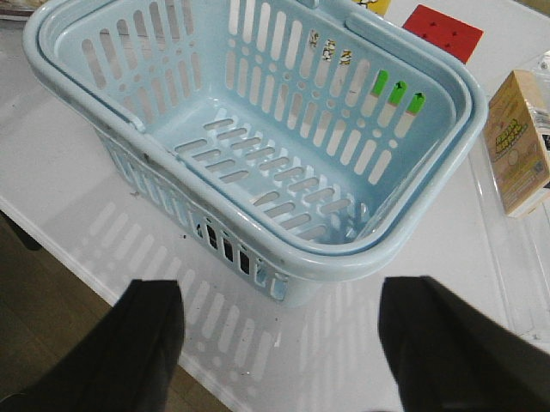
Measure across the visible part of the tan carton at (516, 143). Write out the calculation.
Actual size ≈ 17.3 cm
Edges: (516, 69), (516, 215)
Size in pixels = 215 - 69 = 146 px
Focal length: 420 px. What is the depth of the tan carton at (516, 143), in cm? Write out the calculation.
Depth = focal length × actual size / size in pixels = 420 × 17.3 / 146 = 49.8 cm
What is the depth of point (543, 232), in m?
0.49
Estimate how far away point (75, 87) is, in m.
0.29
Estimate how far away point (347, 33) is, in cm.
37.2
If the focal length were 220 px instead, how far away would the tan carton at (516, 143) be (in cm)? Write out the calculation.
Depth = focal length × actual size / size in pixels = 220 × 17.3 / 146 = 26.1 cm
